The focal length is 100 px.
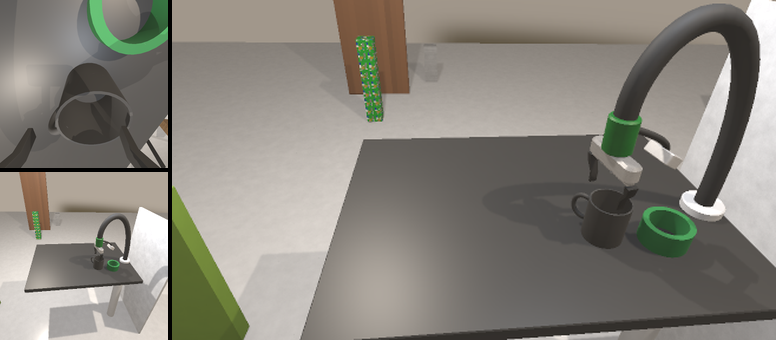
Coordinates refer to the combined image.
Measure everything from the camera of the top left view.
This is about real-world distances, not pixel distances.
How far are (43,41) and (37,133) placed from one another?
0.217 m

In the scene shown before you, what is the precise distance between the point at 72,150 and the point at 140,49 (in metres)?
0.304

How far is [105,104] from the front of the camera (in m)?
0.177

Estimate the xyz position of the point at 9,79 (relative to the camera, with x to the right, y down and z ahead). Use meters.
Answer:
(-0.131, -0.007, 0.177)

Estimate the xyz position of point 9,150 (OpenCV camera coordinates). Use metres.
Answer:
(-0.207, 0.186, 0.279)

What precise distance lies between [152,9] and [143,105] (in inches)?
6.70

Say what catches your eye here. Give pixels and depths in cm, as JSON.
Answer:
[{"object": "mug", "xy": [90, 110], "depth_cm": 18.2}]

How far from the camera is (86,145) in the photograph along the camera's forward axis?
5.02 inches

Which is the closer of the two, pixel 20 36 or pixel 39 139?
pixel 20 36

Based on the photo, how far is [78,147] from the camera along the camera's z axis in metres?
0.280

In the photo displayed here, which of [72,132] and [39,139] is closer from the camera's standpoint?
[72,132]

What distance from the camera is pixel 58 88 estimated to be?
0.188m

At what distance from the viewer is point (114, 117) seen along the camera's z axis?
142 millimetres

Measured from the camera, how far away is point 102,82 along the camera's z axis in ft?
0.347

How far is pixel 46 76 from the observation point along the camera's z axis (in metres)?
0.176

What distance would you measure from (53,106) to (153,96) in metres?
0.207

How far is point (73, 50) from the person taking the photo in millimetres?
156
